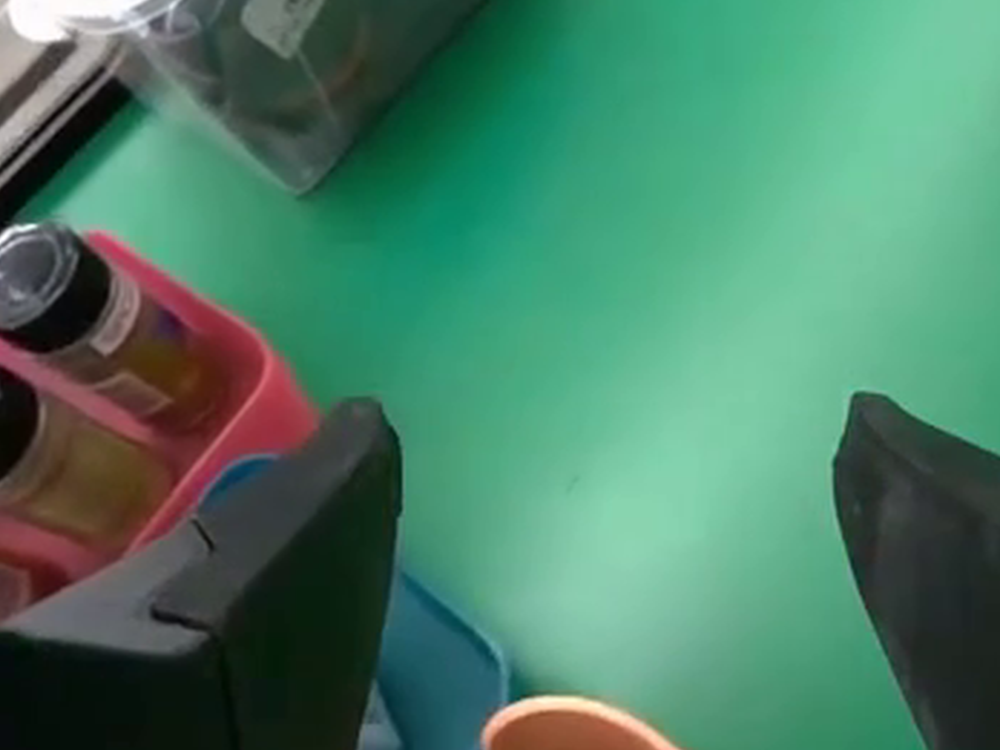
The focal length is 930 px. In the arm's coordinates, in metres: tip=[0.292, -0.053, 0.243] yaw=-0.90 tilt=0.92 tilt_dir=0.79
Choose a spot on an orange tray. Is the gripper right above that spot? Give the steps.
Orange tray: pixel (579, 748)
Spot straight below the gripper: (670, 719)
Offset right in the image ≈ -0.025 m
Offset up in the image ≈ -0.014 m
Image right, in the arm's axes = (cos(yaw), sin(yaw)) = (cos(-0.90), sin(-0.90)) = (0.622, -0.783)
Image up, in the arm's axes = (-sin(yaw), cos(yaw)) = (0.783, 0.622)
Move = offset right × image right + offset up × image up = -0.025 × (0.622, -0.783) + (-0.014) × (0.783, 0.622) = (-0.027, 0.011) m
Goal = tip + move = (0.292, -0.053) + (-0.027, 0.011) = (0.265, -0.042) m
Length of the move = √((-0.027)² + 0.011²) = 0.029 m
Lined up (within 0.02 m)? 0.029 ≥ 0.02, so no
